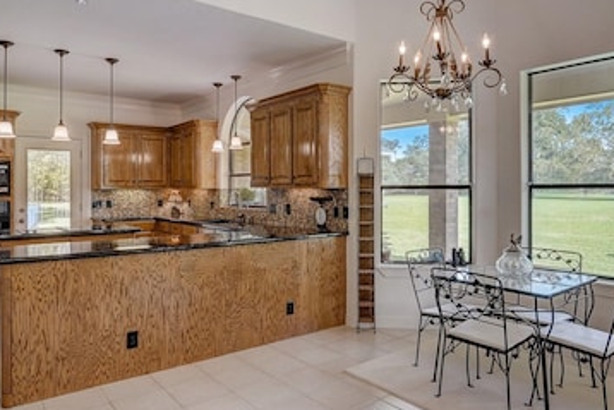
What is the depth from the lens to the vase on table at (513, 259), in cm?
321.5
